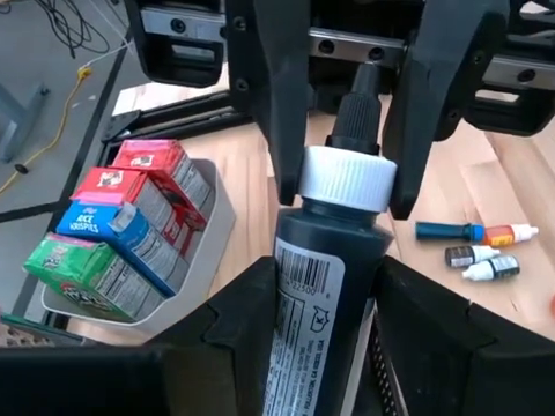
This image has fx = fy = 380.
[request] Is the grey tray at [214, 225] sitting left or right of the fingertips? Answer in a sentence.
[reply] Aligning the TCP with the grey tray at [214, 225] requires a shift to the left.
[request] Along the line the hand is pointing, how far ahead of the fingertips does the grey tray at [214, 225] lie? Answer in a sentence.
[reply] Along where the gripper points, the separation between its tips and the grey tray at [214, 225] is 29.0 cm.
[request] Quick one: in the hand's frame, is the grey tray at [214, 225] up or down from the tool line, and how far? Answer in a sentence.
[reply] For the arm to point straight at the grey tray at [214, 225], its up/down shift in the tool frame is 10.2 cm down.
